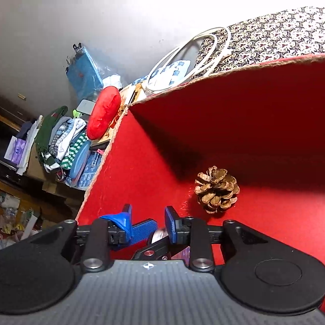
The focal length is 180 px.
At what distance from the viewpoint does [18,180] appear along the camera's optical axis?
8.943 ft

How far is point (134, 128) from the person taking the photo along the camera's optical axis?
0.742 ft

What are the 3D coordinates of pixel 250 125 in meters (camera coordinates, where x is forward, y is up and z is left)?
(0.170, 0.037, -0.088)

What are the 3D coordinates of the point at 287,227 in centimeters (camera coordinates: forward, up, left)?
(15.3, -6.6, -13.1)

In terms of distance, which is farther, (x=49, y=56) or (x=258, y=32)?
(x=49, y=56)

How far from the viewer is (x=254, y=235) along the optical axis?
7.2 cm

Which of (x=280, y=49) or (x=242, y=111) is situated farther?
(x=280, y=49)

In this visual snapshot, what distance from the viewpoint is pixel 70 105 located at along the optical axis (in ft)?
3.604

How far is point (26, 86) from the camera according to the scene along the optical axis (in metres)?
0.998

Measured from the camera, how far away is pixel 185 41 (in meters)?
0.507

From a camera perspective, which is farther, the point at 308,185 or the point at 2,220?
the point at 2,220

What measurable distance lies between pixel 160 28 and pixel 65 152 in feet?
1.806

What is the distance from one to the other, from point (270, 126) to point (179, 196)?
0.534 ft

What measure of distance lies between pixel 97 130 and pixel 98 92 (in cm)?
25.3

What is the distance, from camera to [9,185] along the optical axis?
1.809 meters

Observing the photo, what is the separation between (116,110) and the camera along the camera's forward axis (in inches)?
21.06

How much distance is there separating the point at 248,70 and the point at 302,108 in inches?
2.37
